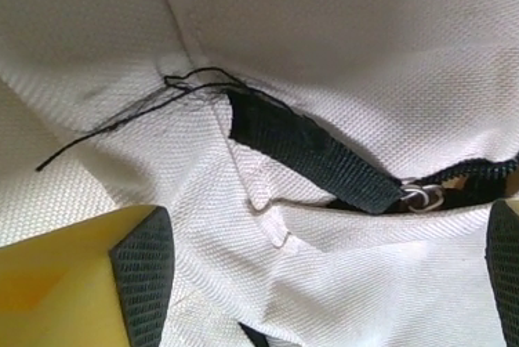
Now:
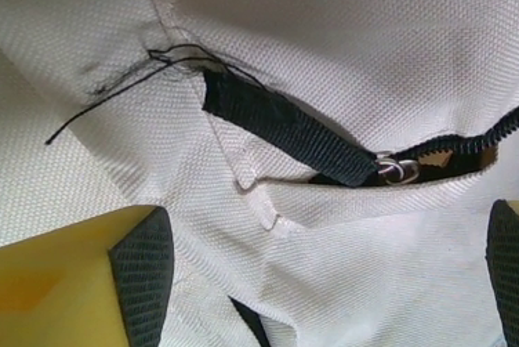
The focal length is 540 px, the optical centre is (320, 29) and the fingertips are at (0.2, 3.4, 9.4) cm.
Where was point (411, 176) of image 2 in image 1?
[435, 202]
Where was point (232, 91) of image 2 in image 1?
[260, 117]
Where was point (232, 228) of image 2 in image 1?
[239, 246]
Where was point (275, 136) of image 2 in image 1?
[302, 164]
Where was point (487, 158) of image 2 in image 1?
[514, 182]
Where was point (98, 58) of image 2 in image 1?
[106, 83]
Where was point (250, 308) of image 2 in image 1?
[256, 330]
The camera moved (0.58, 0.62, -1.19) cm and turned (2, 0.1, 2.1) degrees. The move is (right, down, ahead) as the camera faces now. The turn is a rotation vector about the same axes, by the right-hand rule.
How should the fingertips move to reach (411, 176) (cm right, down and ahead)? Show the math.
Same point in image 1: (435, 202)
Lens distortion: small
Corrected for the turn = (435, 202) rotated by (-2, -0.1, -2.1) degrees = (442, 219)
Parallax in y = 219 − 176 = 43 px
Pixels from centre = 219 − 29 = 190 px
Depth = (focal length × move down − pixels from centre × move ahead) ÷ parallax = (540 × 0.62 − 190 × (-1.19)) ÷ 43 = (334.8 − (-226.1)) ÷ 43 = 560.9 ÷ 43 = 13.0 cm
Right of the camera = (x − centre x) × depth ÷ focal length = (411 − 320) × 13.0 ÷ 540 = 2.2 cm
Down from the camera = (y − centre y) × depth ÷ focal length = (176 − 29) × 13.0 ÷ 540 = 3.5 cm
From the fingertips = (right, down, depth) − fingertips = (2.2, 3.5, 13.0) − (0.2, 3.4, 9.4) = (2.0, 0.1, 3.6) cm
Would the fingertips close on that exact spot? no
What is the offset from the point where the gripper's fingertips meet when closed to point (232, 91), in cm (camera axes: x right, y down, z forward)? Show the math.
Same point in image 1: (260, 117)
Lens distortion: small
Corrected for the turn = (260, 117) rotated by (-2, -0.1, -2.1) degrees = (262, 139)
Parallax in y = 139 − 91 = 48 px
Pixels from centre = 139 − 29 = 110 px
Depth = (focal length × move down − pixels from centre × move ahead) ÷ parallax = (540 × 0.62 − 110 × (-1.19)) ÷ 48 = (334.8 − (-130.9)) ÷ 48 = 465.7 ÷ 48 = 9.7 cm
Right of the camera = (x − centre x) × depth ÷ focal length = (232 − 320) × 9.7 ÷ 540 = -1.6 cm
Down from the camera = (y − centre y) × depth ÷ focal length = (91 − 29) × 9.7 ÷ 540 = 1.1 cm
From the fingertips = (right, down, depth) − fingertips = (-1.6, 1.1, 9.7) − (0.2, 3.4, 9.4) = (-1.8, -2.3, 0.3) cm
Would the fingertips close on that exact spot? no
